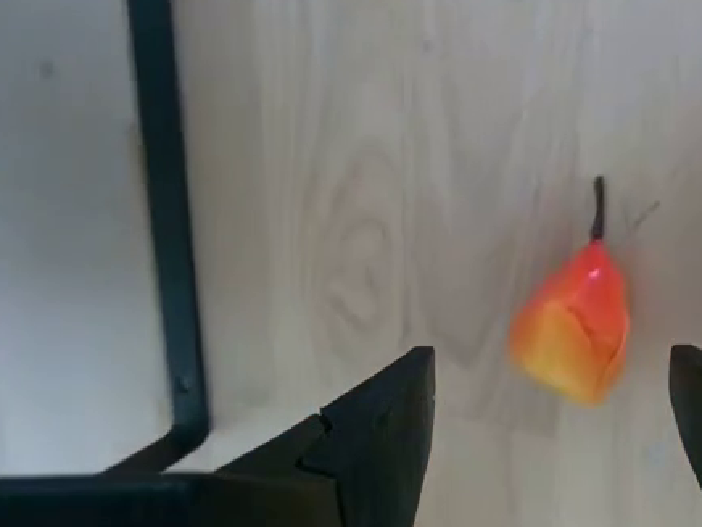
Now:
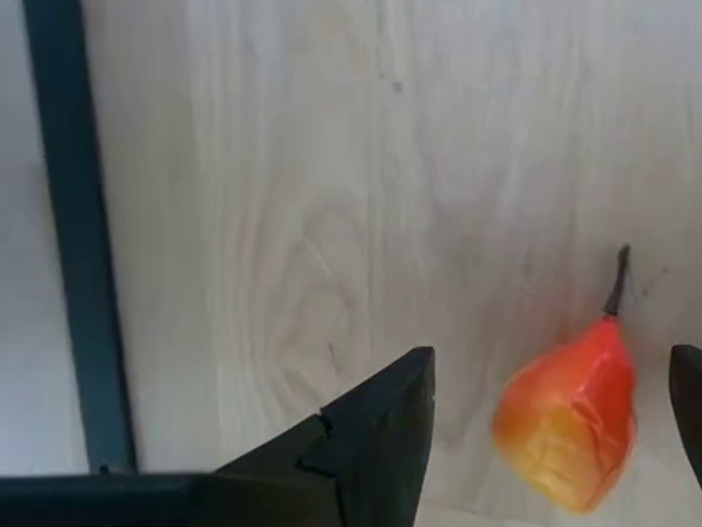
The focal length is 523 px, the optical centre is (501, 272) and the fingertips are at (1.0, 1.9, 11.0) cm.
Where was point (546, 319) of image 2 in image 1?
[551, 245]
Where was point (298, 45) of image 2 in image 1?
[346, 19]
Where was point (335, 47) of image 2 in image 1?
[377, 16]
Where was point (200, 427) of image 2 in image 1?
[258, 350]
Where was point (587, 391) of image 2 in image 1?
[583, 304]
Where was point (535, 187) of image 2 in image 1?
[542, 131]
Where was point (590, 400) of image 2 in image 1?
[586, 312]
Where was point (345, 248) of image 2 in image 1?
[382, 187]
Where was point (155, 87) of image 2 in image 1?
[228, 54]
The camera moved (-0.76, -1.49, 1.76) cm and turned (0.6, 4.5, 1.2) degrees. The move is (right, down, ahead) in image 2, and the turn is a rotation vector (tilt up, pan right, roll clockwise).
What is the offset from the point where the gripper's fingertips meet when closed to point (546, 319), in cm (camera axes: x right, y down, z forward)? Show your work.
Same point in image 1: (551, 245)
Lens distortion: small
With the camera's turn undone = (551, 245) rotated by (-0.6, -4.5, -1.2) degrees = (509, 250)
Disparity in y = 250 - 319 = -69 px
Pixels from centre = 250 - 272 = -22 px
Depth = (focal length · move down - pixels from centre · move ahead) / disparity = (523 · (-1.49) - (-22) · 1.76) / (-69) = (-779.27 - (-38.72)) / (-69) = -740.55 / (-69) = 10.7 cm
Right of the camera = (x - centre x) · depth / focal length = (546 - 501) · 10.7 / 523 = 0.9 cm
Down from the camera = (y - centre y) · depth / focal length = (319 - 272) · 10.7 / 523 = 1.0 cm
Offset = (right, down, depth) - fingertips = (0.9, 1.0, 10.7) - (1.0, 1.9, 11.0) = (-0.1, -0.9, -0.3) cm
Would closing now pinch that exact spot? yes
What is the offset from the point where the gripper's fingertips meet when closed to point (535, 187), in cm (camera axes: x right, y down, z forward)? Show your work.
Same point in image 1: (542, 131)
Lens distortion: small
With the camera's turn undone = (542, 131) rotated by (-0.6, -4.5, -1.2) degrees = (498, 137)
Disparity in y = 137 - 187 = -50 px
Pixels from centre = 137 - 272 = -135 px
Depth = (focal length · move down - pixels from centre · move ahead) / disparity = (523 · (-1.49) - (-135) · 1.76) / (-50) = (-779.27 - (-237.6)) / (-50) = -541.67 / (-50) = 10.8 cm
Right of the camera = (x - centre x) · depth / focal length = (535 - 501) · 10.8 / 523 = 0.7 cm
Down from the camera = (y - centre y) · depth / focal length = (187 - 272) · 10.8 / 523 = -1.8 cm
Offset = (right, down, depth) - fingertips = (0.7, -1.8, 10.8) - (1.0, 1.9, 11.0) = (-0.3, -3.7, -0.2) cm
Would closing now pinch that exact spot? no
